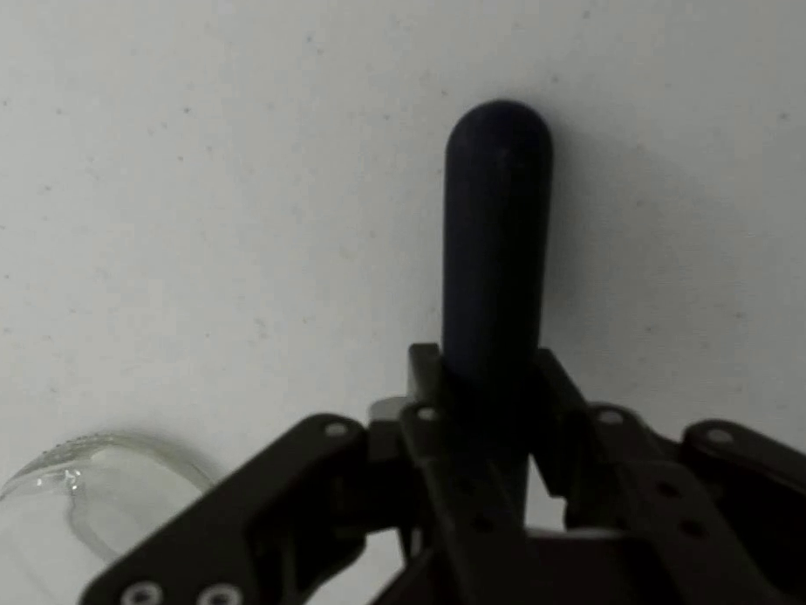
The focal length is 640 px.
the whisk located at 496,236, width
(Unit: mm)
23 mm
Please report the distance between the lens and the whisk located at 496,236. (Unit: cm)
13.9 cm
